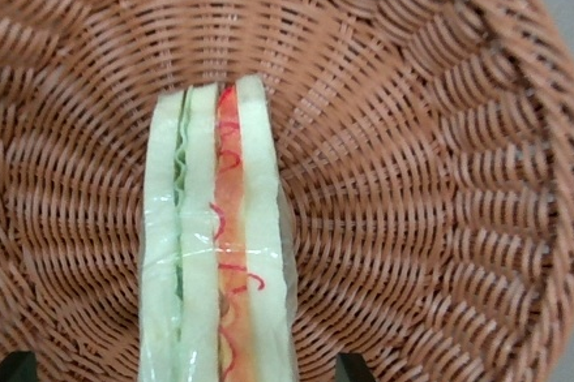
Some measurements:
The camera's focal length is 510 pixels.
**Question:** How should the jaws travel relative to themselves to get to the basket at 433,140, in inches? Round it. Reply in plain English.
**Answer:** Go 4 inches to the right, 3 inches up and 3 inches forward.

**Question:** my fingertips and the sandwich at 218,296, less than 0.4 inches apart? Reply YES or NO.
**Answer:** NO

